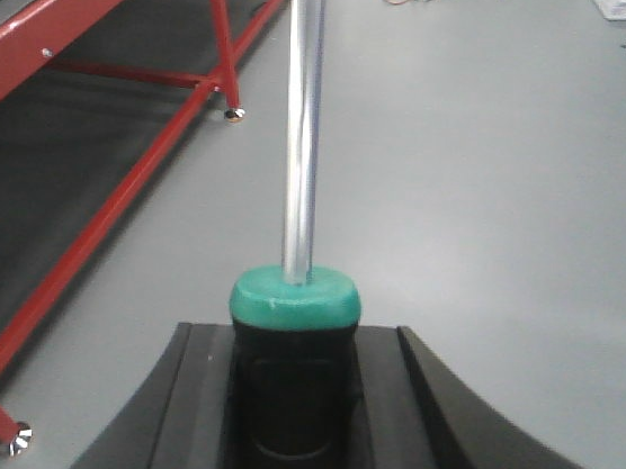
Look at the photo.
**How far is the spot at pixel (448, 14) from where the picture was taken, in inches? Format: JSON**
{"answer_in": 105.0}

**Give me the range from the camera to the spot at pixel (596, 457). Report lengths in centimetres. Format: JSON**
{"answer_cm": 119.8}

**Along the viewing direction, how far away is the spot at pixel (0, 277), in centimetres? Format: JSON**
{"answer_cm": 160.5}

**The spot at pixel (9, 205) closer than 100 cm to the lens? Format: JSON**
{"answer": false}

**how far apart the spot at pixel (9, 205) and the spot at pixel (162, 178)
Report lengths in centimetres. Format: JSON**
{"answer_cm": 49.6}

